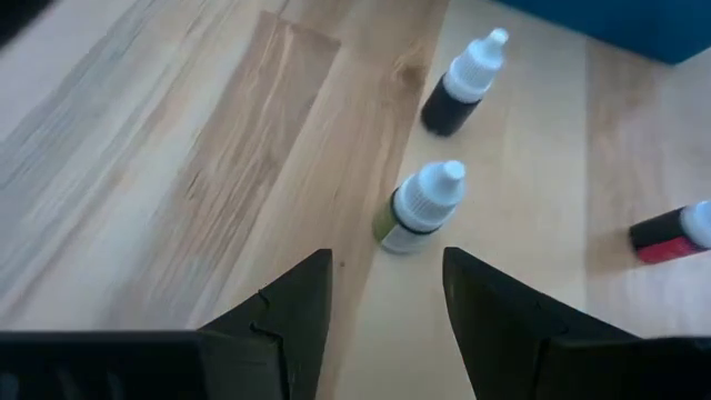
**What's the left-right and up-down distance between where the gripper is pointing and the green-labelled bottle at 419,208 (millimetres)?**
Right 8 millimeters; up 18 millimeters

